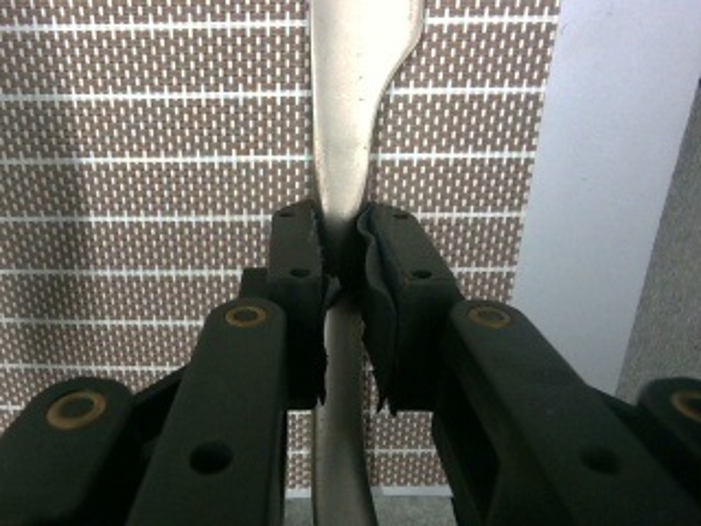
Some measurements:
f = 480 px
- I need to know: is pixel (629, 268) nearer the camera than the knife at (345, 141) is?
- No
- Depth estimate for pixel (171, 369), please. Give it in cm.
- Roughly 12.1 centimetres
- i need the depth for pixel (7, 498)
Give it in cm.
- Roughly 4.2 centimetres
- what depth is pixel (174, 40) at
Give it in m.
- Roughly 0.092 metres
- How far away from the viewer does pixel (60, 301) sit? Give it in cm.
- Roughly 11.2 centimetres
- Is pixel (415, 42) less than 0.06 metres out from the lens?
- No
